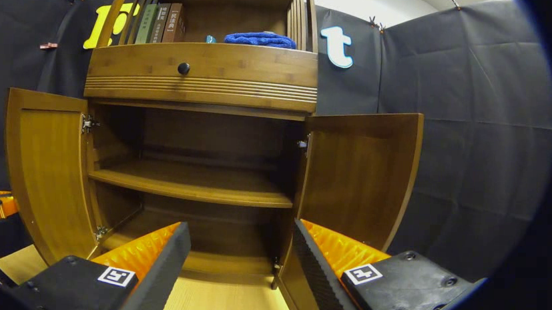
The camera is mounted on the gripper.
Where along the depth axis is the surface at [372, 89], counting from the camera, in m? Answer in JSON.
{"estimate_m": 1.085}
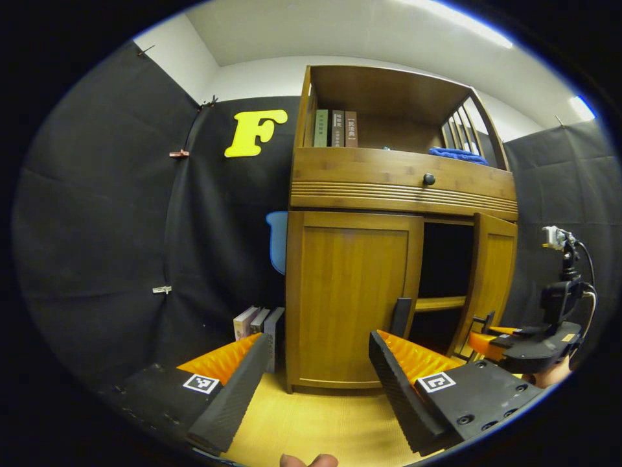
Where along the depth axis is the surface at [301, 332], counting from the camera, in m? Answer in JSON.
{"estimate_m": 0.423}
